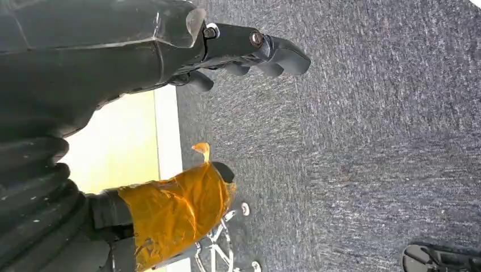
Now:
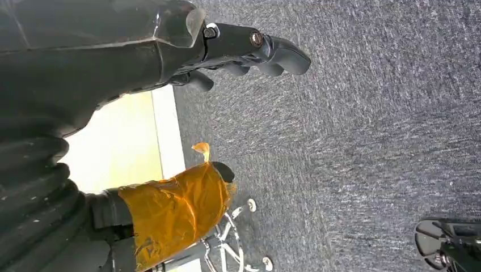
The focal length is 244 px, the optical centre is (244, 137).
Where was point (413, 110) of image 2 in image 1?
[412, 135]
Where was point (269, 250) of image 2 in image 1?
[258, 255]
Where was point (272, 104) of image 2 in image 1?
[273, 112]
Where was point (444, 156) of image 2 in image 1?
[438, 184]
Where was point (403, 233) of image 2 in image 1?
[391, 254]
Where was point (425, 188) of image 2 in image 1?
[416, 213]
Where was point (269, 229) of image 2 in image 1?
[260, 234]
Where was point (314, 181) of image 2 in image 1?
[309, 193]
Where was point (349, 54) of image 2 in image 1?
[354, 72]
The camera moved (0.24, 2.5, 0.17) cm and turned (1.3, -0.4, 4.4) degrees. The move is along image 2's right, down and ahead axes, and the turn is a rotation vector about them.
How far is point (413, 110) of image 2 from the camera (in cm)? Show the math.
Match in image 1: (412, 135)
Lens distortion: small
Without the rotation = (412, 135) rotated by (-1.3, 0.4, -4.4) degrees = (414, 128)
Parallax in y = 128 - 110 = 18 px
Pixels from centre = 128 - 137 = -9 px
Depth = (focal length · move down - pixels from centre · move ahead) / parallax = (244 · 2.5 - (-9) · 0.17) / 18 = (610 - (-1.53)) / 18 = 611.53 / 18 = 34.0 cm
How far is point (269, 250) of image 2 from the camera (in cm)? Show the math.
Match in image 1: (258, 255)
Lens distortion: small
Without the rotation = (258, 255) rotated by (-1.3, 0.4, -4.4) degrees = (269, 260)
Parallax in y = 260 - 250 = 10 px
Pixels from centre = 260 - 137 = 123 px
Depth = (focal length · move down - pixels from centre · move ahead) / parallax = (244 · 2.5 - 123 · 0.17) / 10 = (610 - 20.91) / 10 = 589.09 / 10 = 58.9 cm
